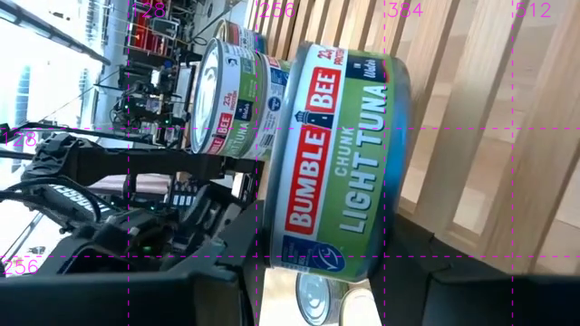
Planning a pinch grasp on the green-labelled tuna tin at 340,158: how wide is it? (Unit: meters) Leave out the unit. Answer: 0.034
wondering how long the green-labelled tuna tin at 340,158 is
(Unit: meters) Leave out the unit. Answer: 0.067
